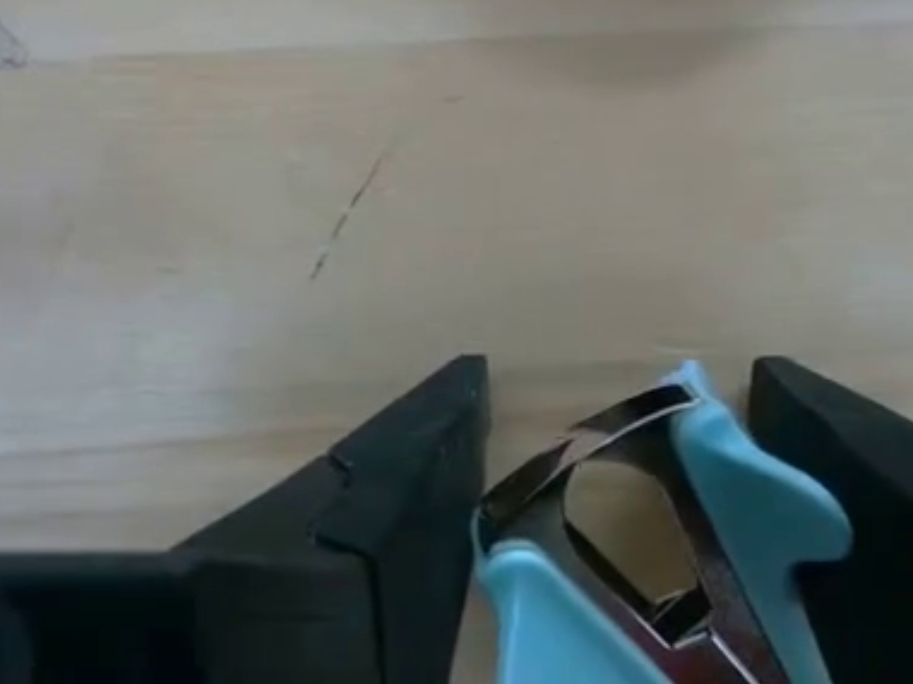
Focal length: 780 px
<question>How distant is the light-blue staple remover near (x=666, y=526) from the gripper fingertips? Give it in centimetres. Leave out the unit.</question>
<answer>1.9</answer>
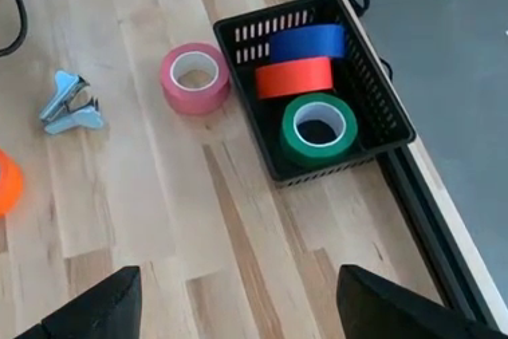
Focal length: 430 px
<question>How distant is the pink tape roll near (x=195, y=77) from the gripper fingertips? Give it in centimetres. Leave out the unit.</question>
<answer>33.3</answer>
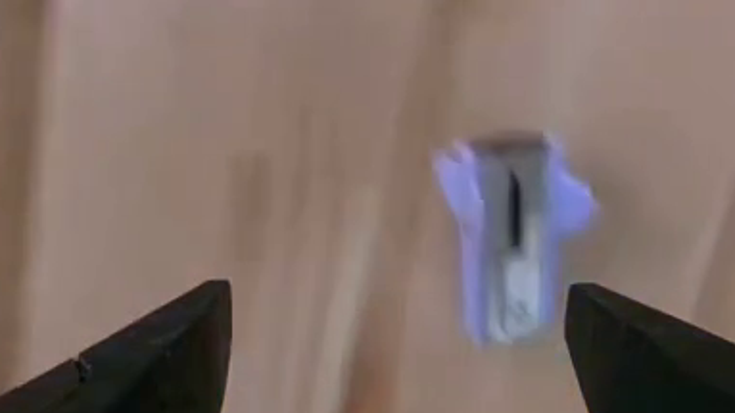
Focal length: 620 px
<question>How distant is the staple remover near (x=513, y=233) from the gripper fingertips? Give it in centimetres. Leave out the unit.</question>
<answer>6.0</answer>
